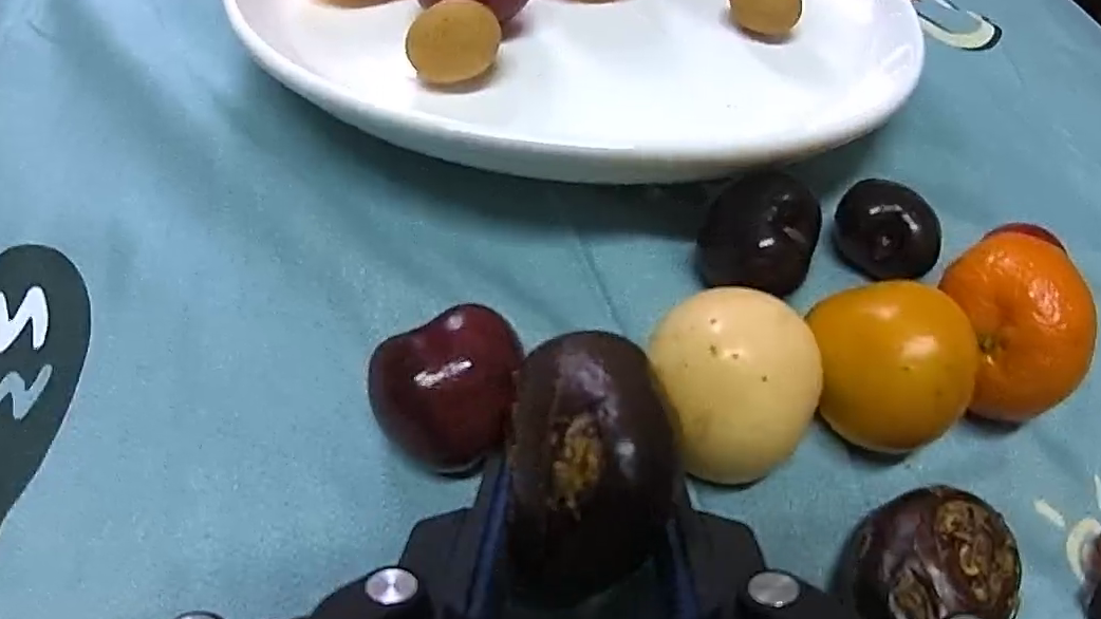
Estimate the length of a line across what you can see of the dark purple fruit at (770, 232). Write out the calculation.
Physical span ≈ 2.8 cm
Endpoints: (702, 223), (817, 239)
Span in the image = √((817 - 702)² + (239 - 223)²) = 116 px
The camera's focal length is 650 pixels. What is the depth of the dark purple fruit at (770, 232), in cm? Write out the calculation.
Distance = focal length × physical span / span in the image = 650 × 2.8 / 116 = 15.7 cm
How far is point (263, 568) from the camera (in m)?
0.107
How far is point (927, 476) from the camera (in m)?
0.134
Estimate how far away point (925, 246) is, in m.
0.156
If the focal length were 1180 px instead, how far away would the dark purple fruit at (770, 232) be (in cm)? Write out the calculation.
Distance = focal length × physical span / span in the image = 1180 × 2.8 / 116 = 28.5 cm
